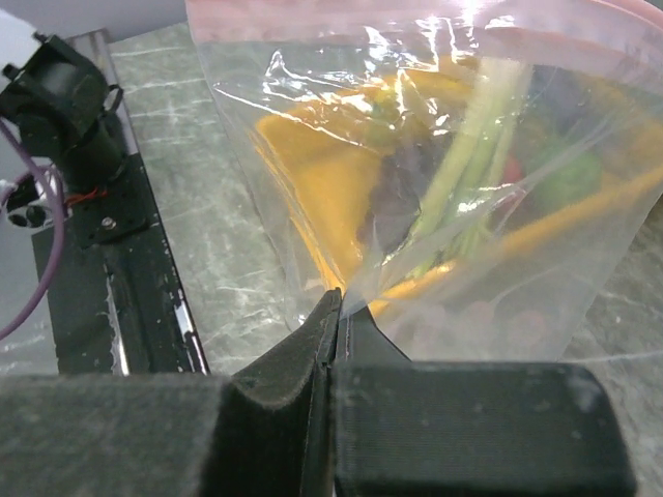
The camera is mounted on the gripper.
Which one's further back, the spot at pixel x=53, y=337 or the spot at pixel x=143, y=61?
the spot at pixel x=143, y=61
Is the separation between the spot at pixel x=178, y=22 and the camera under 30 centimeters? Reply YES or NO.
NO
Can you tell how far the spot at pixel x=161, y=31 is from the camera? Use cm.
68.3 centimeters
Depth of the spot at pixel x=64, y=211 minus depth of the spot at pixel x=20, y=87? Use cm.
10.8 centimeters
